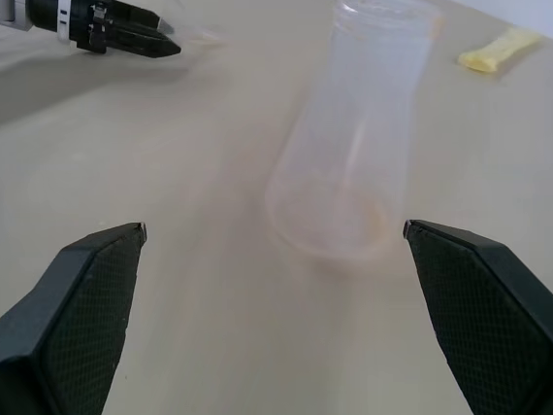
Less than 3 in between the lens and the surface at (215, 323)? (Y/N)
N
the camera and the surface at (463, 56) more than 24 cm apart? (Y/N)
Y
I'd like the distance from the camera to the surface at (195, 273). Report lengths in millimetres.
211
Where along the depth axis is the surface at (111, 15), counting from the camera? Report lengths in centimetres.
36
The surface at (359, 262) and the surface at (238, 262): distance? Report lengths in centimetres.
7
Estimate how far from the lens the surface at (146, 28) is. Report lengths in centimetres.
40
